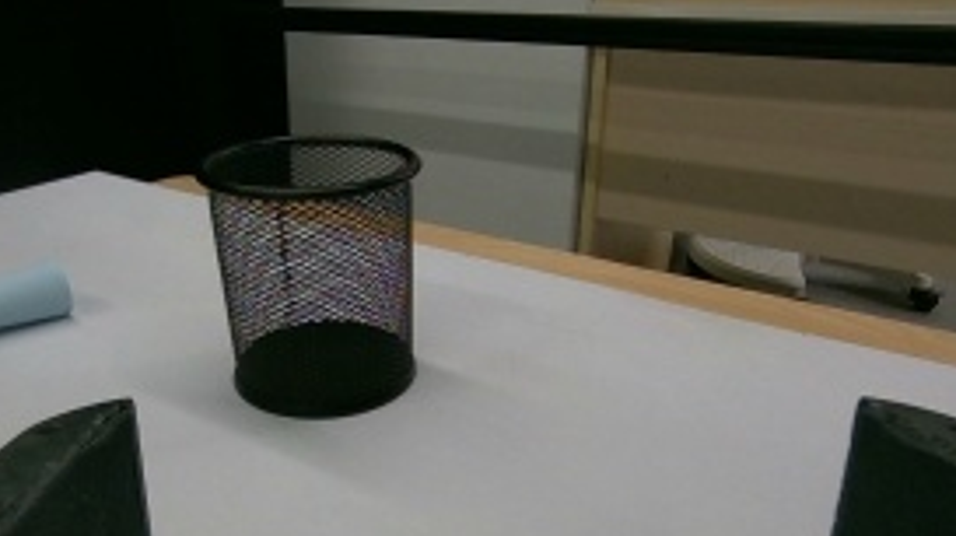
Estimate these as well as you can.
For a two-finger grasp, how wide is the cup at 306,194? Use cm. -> 7.7 centimeters
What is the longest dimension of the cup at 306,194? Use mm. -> 124 millimeters
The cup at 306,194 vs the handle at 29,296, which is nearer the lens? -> the cup
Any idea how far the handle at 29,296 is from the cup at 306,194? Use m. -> 0.205 meters
